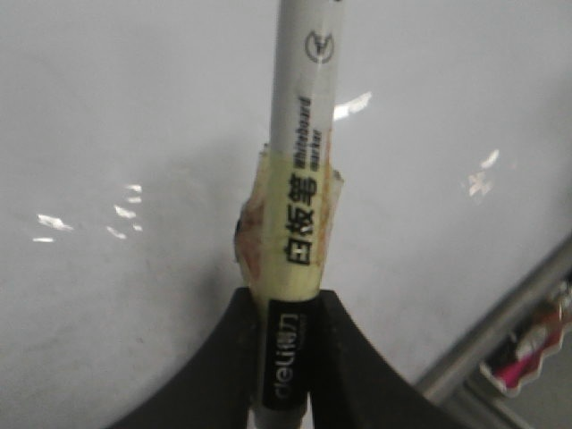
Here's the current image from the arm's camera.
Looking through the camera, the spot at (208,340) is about 9 centimeters away.
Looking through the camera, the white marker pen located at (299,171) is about 9 centimeters away.
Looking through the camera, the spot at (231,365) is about 8 centimeters away.
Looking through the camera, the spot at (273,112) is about 9 centimeters away.
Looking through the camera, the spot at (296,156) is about 9 centimeters away.
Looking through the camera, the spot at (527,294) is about 26 centimeters away.
